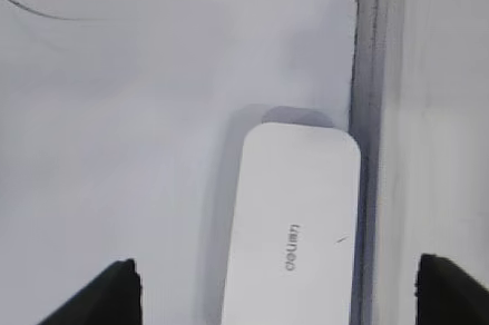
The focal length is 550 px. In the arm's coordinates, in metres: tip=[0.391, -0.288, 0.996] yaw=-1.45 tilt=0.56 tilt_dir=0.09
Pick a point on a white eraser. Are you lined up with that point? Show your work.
White eraser: pixel (293, 240)
Going straight down, the gripper lands at: (266, 271)
Gap right in the image ≈ 0.014 m
Gap up in the image ≈ 0.014 m
Image right, in the arm's axes = (cos(yaw), sin(yaw)) = (cos(-1.45), sin(-1.45)) = (0.121, -0.993)
Image up, in the arm's axes = (-sin(yaw), cos(yaw)) = (0.993, 0.121)
Move = gap right · image right + gap up · image up = 0.014 · (0.121, -0.993) + 0.014 · (0.993, 0.121) = (0.016, -0.012) m
New position = tip + move = (0.391, -0.288) + (0.016, -0.012) = (0.407, -0.300) m
Distance to move = √(0.016² + (-0.012)²) = 0.02000 m
Lined up (within 0.02 m)? 0.02000 ≥ 0.02, so no
